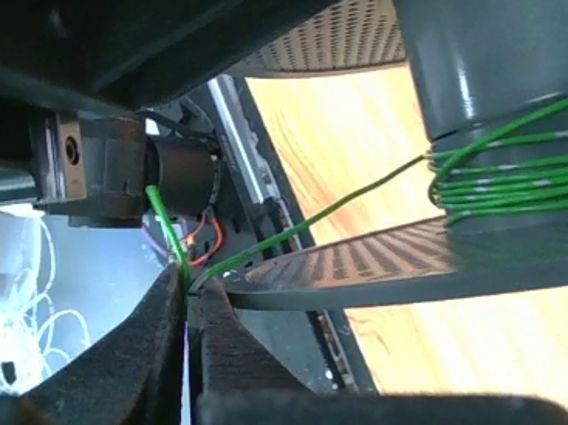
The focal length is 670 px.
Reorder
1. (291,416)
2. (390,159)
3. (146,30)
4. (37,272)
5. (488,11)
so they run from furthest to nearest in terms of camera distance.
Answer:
(37,272), (390,159), (488,11), (146,30), (291,416)

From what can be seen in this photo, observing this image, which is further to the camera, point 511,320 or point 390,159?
point 390,159

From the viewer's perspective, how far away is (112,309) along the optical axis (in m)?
0.66

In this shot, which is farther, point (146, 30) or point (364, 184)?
point (364, 184)

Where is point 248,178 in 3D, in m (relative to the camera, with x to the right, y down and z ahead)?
(-0.028, -0.026, 0.507)

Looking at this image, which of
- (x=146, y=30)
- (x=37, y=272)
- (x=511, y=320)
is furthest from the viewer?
(x=37, y=272)

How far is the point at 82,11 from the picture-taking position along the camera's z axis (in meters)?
0.11

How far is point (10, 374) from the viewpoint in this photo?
0.84 m

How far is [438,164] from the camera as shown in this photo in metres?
0.15

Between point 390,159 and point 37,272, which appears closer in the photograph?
point 390,159

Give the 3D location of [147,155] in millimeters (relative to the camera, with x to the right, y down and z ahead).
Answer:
(-99, -42, 474)

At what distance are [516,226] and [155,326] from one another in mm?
70

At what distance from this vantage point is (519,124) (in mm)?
134

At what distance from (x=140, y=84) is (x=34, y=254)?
28.67 inches

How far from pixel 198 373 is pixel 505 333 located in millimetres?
296

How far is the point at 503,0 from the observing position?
0.440ft

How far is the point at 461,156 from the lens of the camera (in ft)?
0.47

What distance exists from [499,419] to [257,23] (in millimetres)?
109

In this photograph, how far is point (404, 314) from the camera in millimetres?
399

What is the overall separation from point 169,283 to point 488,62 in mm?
78

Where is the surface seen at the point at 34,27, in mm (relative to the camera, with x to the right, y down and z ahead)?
(-39, -29, 99)

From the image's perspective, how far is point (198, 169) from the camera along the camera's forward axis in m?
0.50

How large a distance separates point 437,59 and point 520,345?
9.34 inches
